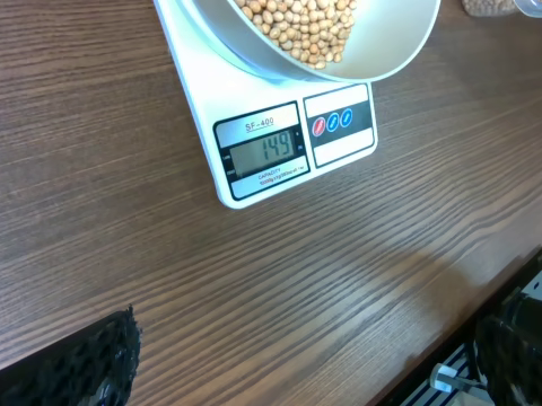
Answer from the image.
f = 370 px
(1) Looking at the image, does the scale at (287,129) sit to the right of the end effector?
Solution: No.
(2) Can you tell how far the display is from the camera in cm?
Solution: Its depth is about 26.0 cm.
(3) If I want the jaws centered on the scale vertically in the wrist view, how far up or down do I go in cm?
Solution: Just 0.4 cm up.
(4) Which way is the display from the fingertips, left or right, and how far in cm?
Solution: It comes to 3.5 cm to the left.
